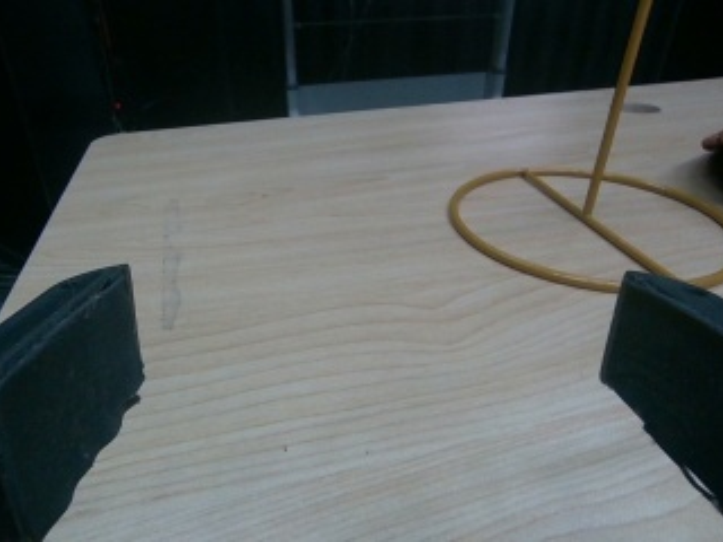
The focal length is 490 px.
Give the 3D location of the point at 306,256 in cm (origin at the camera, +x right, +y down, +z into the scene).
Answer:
(-3.1, -0.8, 27.2)

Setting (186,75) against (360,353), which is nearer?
(360,353)

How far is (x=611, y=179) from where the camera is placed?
1.190ft

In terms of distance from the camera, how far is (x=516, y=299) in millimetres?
238

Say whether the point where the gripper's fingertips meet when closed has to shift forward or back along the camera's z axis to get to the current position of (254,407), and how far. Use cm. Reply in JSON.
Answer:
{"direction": "forward", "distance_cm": 6.4}

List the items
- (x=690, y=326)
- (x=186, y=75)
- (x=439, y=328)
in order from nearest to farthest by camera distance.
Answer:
(x=690, y=326)
(x=439, y=328)
(x=186, y=75)

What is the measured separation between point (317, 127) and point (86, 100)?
114.8 cm

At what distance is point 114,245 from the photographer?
284mm

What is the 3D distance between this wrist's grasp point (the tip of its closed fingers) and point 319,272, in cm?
14.6

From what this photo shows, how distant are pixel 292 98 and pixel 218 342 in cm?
160.5

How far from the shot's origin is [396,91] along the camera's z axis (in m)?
1.812

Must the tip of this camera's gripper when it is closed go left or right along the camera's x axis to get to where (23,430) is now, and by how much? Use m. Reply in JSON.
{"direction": "left", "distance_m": 0.043}

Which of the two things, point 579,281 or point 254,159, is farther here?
point 254,159

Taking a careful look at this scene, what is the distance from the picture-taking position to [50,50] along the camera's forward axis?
1.135 meters

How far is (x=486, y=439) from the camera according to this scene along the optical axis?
16.8cm

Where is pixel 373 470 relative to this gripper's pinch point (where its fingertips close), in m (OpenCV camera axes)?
(0.003, 0.056, 0.042)

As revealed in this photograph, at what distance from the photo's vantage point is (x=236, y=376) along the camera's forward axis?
192 mm

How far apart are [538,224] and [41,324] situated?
285 millimetres

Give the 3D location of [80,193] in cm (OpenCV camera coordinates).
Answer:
(-21.1, -5.9, 35.2)

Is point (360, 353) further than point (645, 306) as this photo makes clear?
Yes

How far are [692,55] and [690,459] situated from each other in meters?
1.703

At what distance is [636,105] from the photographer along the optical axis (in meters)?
0.551

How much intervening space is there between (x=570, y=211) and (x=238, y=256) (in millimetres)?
208

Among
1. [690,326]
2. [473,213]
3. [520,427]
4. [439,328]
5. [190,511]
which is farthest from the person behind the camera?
[473,213]

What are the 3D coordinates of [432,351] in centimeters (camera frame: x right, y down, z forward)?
(2.9, 3.3, 20.5)

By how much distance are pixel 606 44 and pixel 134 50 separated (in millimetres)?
2099

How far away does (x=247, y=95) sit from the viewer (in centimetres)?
164.6
